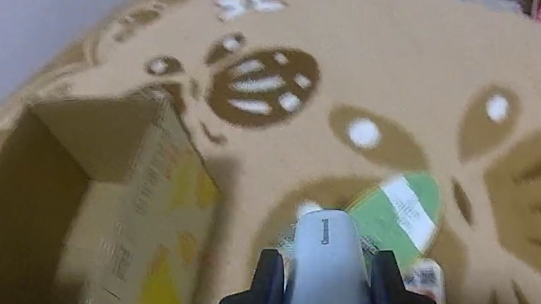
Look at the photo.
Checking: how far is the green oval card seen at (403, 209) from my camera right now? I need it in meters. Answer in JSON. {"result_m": 0.27}
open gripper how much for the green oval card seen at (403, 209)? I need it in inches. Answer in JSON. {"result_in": 2}
